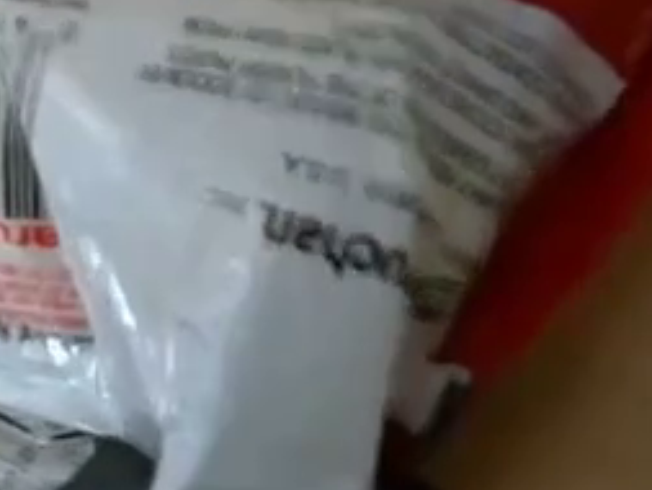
The surface at (400, 364) is at a depth of 8.9 cm.
Going straight from the red-and-white Maruchan packet at pixel (163, 197) to the surface at (55, 483) covers 4.7 cm.
The picture puts the red-and-white Maruchan packet at pixel (163, 197) at a depth of 7.9 cm.
The z-distance from the camera to the surface at (251, 210) is 7.7 cm.
Between the surface at (460, 321) and the surface at (516, 439), the more distant from the lens is the surface at (516, 439).
The distance between the lens and the surface at (55, 483) is 10.2 cm.
From the viewpoint of this photo, the surface at (19, 161) is 8.9 cm away.
Looking through the camera, the surface at (57, 259) is about 9.0 cm away.
